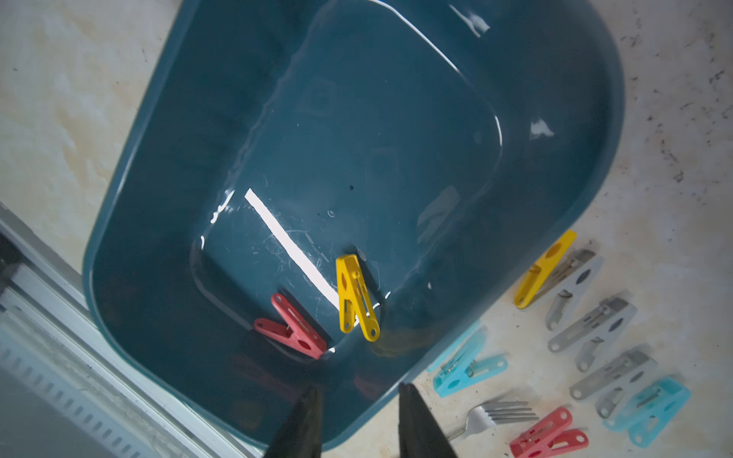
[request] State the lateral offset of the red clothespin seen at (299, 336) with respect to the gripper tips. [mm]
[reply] Left by 48 mm.
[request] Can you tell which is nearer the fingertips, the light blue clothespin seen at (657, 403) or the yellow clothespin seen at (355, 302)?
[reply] The yellow clothespin.
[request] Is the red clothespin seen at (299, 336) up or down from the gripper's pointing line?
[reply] Down.
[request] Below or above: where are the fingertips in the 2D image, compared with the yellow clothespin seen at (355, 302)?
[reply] Below.
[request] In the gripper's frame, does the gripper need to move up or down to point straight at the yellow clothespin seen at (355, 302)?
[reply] Down.
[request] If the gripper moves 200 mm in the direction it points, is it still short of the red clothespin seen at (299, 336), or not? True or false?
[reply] False.
